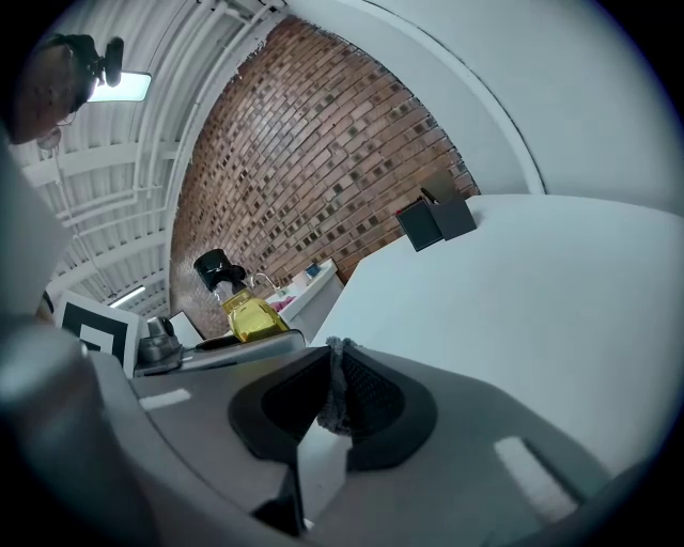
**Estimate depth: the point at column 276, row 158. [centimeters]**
around 80.0 centimeters

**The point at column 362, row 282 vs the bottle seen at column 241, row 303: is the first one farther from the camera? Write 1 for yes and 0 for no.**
1

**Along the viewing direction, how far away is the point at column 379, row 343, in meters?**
around 0.211 meters

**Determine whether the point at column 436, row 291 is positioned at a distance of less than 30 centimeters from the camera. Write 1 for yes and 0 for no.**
1

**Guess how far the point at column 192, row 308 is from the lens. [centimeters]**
around 238.9 centimeters

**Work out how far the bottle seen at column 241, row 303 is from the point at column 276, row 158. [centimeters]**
around 97.9 centimeters

